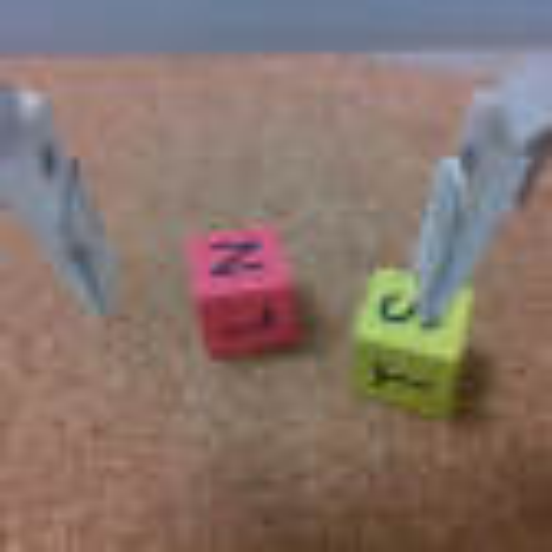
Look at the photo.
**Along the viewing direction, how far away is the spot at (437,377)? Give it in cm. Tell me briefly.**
Along the camera's viewing axis, the spot at (437,377) is 22.9 cm out.

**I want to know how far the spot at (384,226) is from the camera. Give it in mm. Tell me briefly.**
From the viewpoint of this photo, the spot at (384,226) is 311 mm away.

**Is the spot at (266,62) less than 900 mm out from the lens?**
yes

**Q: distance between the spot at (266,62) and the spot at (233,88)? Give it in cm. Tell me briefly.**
Measured point to point, the spot at (266,62) and the spot at (233,88) are 3.2 cm apart.

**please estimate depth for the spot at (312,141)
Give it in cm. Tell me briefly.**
The distance between the lens and the spot at (312,141) is 35.6 cm.

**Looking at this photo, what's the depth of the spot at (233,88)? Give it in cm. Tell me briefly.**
The depth of the spot at (233,88) is 39.3 cm.

